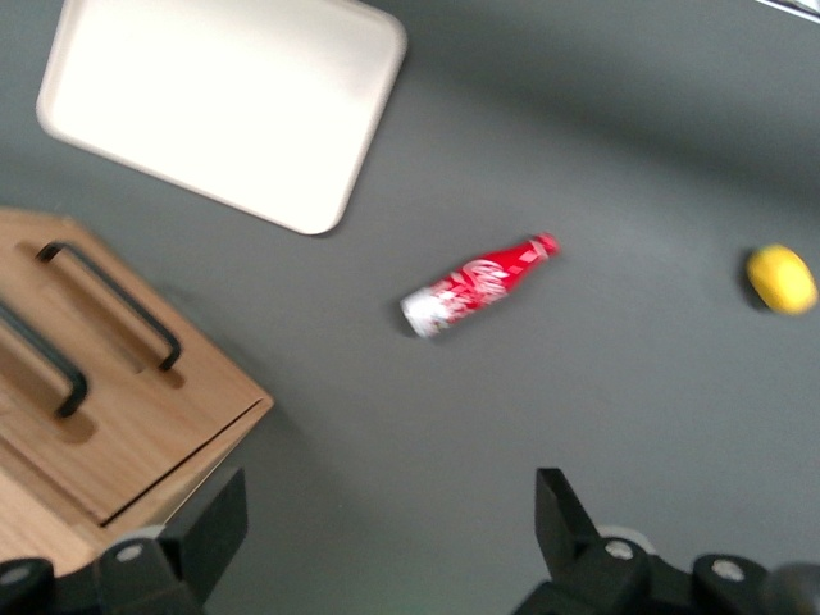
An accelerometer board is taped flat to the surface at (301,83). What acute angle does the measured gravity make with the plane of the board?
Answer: 90°
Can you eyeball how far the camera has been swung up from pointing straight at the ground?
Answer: 6°
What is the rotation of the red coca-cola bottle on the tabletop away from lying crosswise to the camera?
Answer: 30°
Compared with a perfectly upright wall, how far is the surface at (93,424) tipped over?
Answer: 1°
